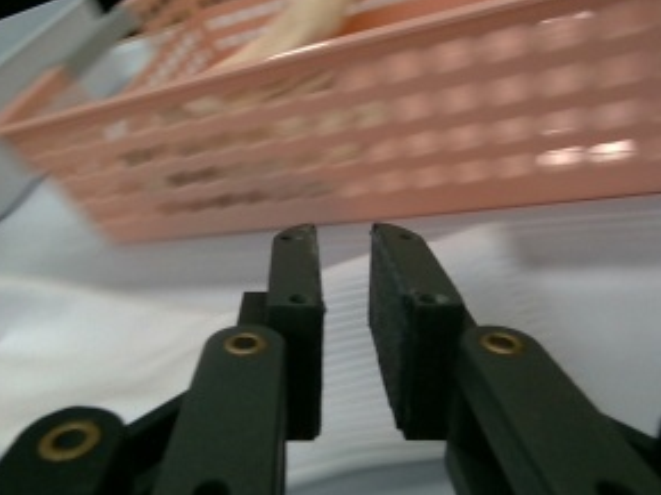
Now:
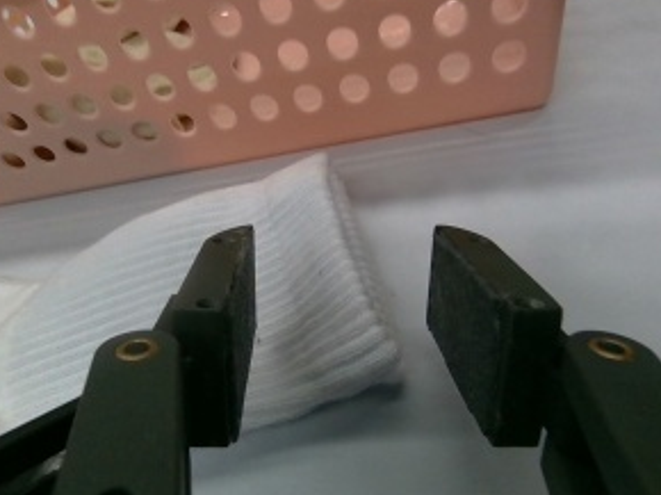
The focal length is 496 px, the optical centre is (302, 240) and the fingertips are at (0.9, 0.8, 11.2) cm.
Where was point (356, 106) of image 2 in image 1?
[514, 178]
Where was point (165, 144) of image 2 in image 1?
[334, 200]
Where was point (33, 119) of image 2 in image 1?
[223, 175]
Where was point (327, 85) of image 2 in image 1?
[488, 161]
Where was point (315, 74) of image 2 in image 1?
[481, 151]
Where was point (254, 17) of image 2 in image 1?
[437, 104]
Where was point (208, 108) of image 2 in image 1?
[380, 173]
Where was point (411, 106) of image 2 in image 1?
[564, 180]
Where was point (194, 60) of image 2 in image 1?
[377, 136]
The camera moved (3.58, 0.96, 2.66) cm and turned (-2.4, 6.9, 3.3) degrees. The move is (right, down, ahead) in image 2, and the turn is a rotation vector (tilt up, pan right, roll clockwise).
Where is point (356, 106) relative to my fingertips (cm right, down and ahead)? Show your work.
In image 1: (514, 178)
Lens distortion: small
With the camera's turn undone = (514, 178) rotated by (2.4, -6.9, -3.3) degrees = (443, 150)
Disparity in x = 443 − 356 = 87 px
Pixels from centre = 443 − 302 = 141 px
Depth = (focal length × move right − pixels from centre × move ahead) ÷ disparity = (496 × 3.58 − 141 × 2.66) ÷ 87 = (1775.68 − 375.06) ÷ 87 = 1400.62 ÷ 87 = 16.1 cm
Right of the camera = (x − centre x) × depth ÷ focal length = (356 − 302) × 16.1 ÷ 496 = 1.8 cm
Down from the camera = (y − centre y) × depth ÷ focal length = (106 − 240) × 16.1 ÷ 496 = -4.3 cm
Offset = (right, down, depth) − fingertips = (1.8, -4.3, 16.1) − (0.9, 0.8, 11.2) = (0.9, -5.1, 4.9) cm
If I closed now, would that point be between the fingertips? no
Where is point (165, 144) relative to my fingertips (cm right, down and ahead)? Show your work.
In image 1: (334, 200)
Lens distortion: small
With the camera's turn undone = (334, 200) rotated by (2.4, -6.9, -3.3) degrees = (271, 179)
Disparity in x = 271 − 165 = 106 px
Pixels from centre = 271 − 302 = -31 px
Depth = (focal length × move right − pixels from centre × move ahead) ÷ disparity = (496 × 3.58 − (-31) × 2.66) ÷ 106 = (1775.68 − (-82.46)) ÷ 106 = 1858.14 ÷ 106 = 17.5 cm
Right of the camera = (x − centre x) × depth ÷ focal length = (165 − 302) × 17.5 ÷ 496 = -4.8 cm
Down from the camera = (y − centre y) × depth ÷ focal length = (144 − 240) × 17.5 ÷ 496 = -3.4 cm
Offset = (right, down, depth) − fingertips = (-4.8, -3.4, 17.5) − (0.9, 0.8, 11.2) = (-5.7, -4.2, 6.3) cm
If I closed now, would that point be between the fingertips? no
